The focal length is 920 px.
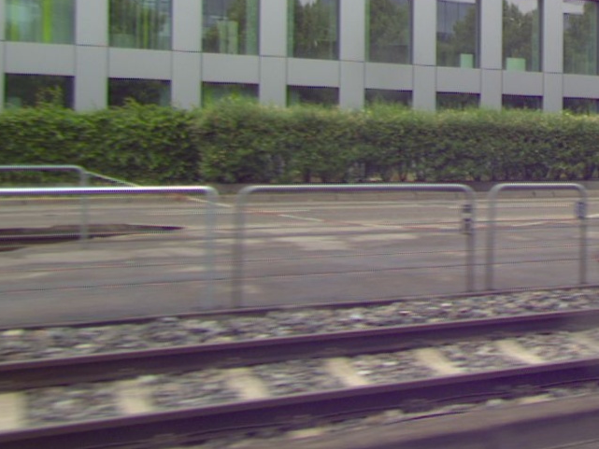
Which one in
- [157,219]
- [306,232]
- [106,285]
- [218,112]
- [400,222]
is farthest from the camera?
[218,112]

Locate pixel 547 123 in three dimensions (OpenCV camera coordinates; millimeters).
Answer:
(6472, -2506, 23604)

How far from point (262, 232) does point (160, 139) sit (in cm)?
1189

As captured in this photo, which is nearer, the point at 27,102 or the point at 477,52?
the point at 27,102

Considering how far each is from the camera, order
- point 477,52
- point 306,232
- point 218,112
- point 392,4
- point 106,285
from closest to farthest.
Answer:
point 106,285, point 306,232, point 218,112, point 477,52, point 392,4

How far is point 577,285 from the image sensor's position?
7.90 meters

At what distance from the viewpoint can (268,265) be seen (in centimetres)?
877

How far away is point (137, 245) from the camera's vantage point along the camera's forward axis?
411 inches

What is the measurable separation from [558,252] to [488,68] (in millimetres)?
22167

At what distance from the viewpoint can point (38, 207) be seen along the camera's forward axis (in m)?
16.9

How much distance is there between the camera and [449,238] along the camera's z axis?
10.9 meters

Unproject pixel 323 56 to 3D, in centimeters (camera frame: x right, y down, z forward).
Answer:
(75, -500, 2898)

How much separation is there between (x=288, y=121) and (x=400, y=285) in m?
14.5

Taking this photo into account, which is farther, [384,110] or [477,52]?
[477,52]

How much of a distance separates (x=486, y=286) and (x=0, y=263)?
14.1 feet

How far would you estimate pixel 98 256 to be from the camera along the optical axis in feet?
31.2

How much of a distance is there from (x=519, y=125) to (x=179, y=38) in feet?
33.8

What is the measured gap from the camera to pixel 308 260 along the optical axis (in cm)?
898

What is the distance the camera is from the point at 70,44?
88.4 feet

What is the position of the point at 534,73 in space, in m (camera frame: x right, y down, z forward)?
(8.09, -5.02, 31.12)

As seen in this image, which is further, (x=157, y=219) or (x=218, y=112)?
(x=218, y=112)

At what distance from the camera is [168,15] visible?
90.3 feet

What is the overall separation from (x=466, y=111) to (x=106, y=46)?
413 inches
